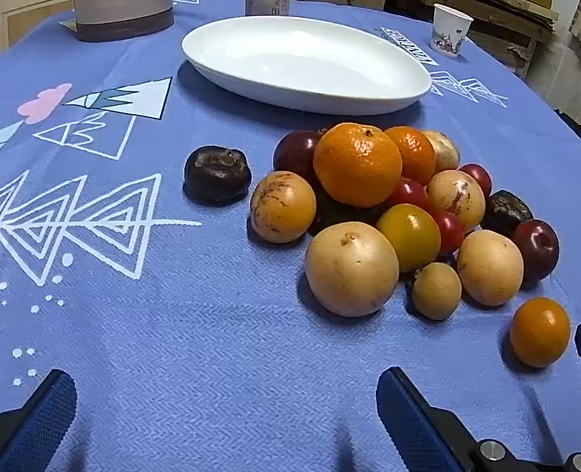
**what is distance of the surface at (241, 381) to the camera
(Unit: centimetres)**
14.8 centimetres

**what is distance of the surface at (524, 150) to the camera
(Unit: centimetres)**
35.8 centimetres

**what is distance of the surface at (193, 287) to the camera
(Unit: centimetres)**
17.8 centimetres

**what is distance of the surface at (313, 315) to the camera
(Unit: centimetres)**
17.8 centimetres

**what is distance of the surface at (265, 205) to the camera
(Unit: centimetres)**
18.8 centimetres

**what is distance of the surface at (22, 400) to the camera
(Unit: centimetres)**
12.0 centimetres

